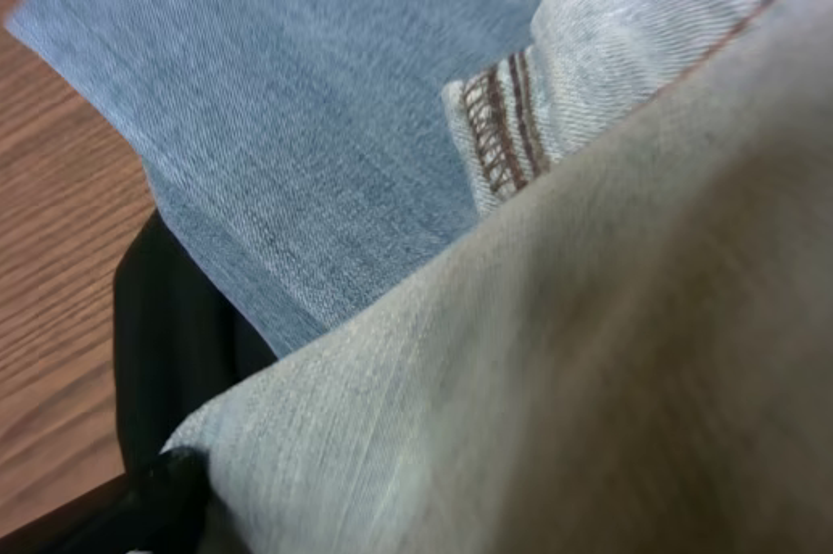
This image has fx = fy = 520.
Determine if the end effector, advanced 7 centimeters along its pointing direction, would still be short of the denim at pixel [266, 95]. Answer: Yes.
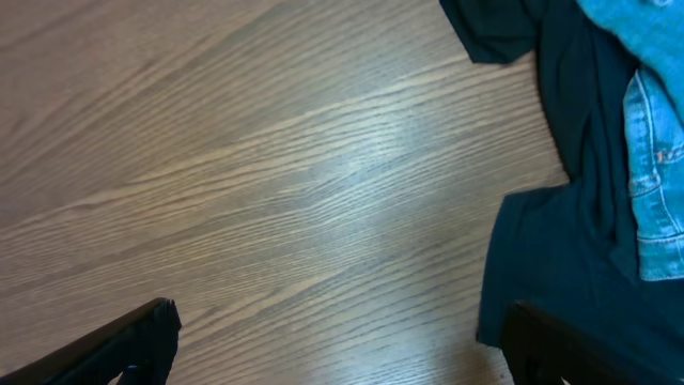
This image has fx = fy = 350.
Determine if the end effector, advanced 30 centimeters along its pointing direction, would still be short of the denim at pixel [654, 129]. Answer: No.
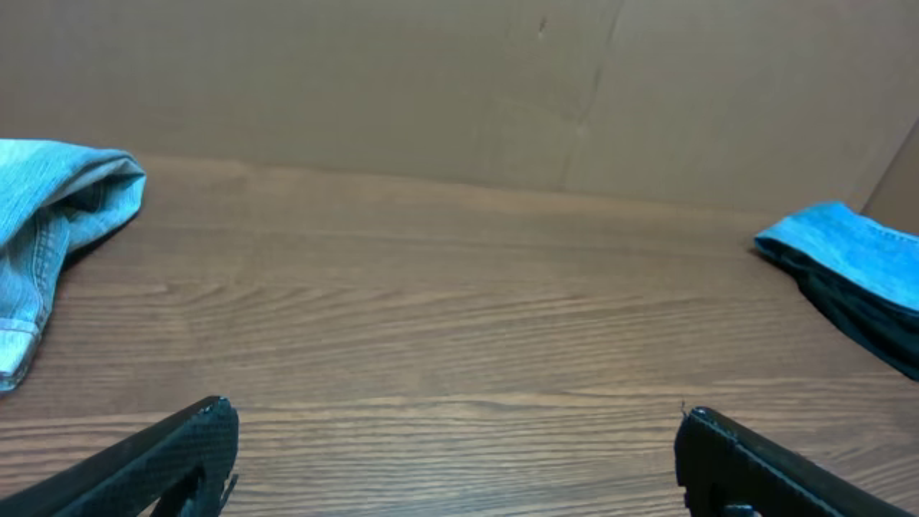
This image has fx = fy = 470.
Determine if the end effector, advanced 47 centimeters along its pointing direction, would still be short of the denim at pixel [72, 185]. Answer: No.
